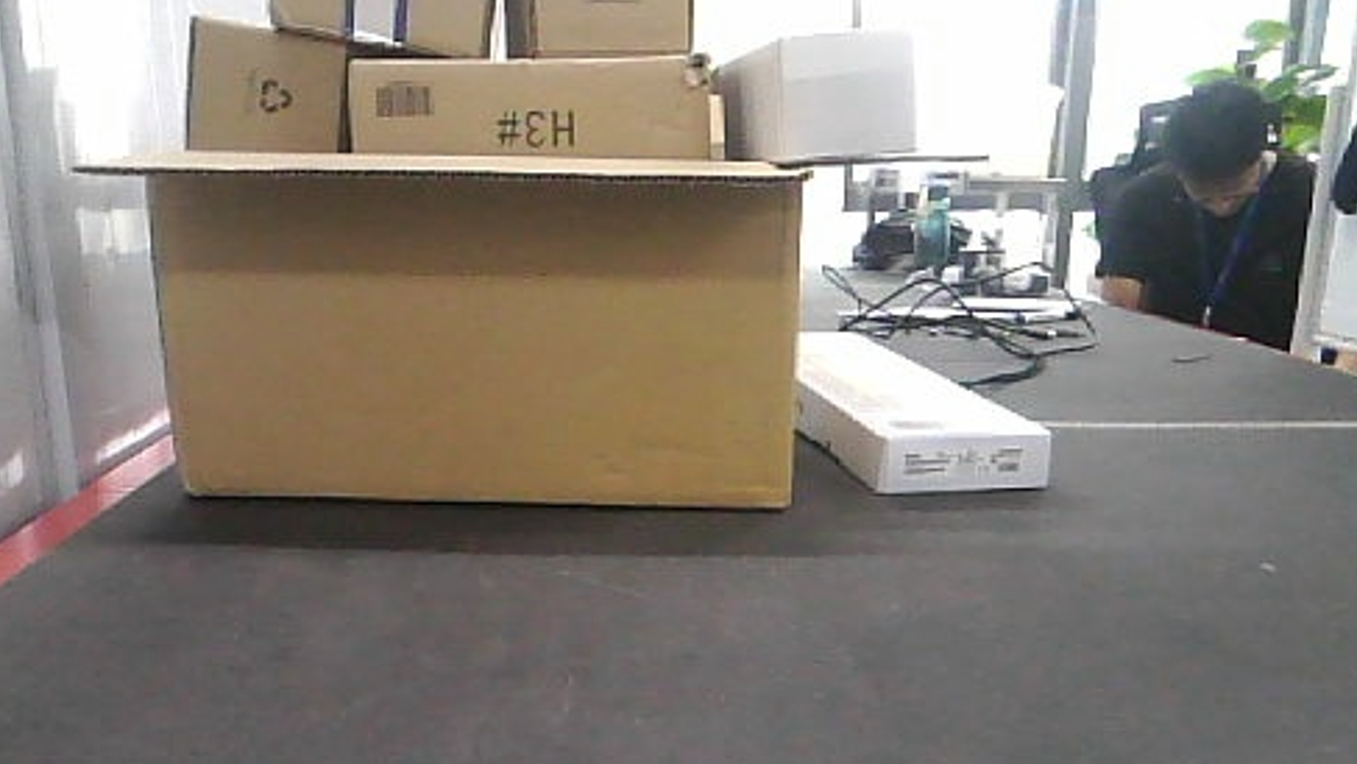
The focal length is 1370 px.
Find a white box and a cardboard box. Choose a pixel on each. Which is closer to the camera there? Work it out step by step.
White box: at (812, 98), depth ≈ 84.7 cm
Cardboard box: at (391, 324), depth ≈ 95.3 cm
Compare the depths: 84.7 < 95.3
Closer: white box
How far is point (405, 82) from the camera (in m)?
0.944
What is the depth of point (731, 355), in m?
0.960
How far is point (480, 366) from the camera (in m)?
0.963
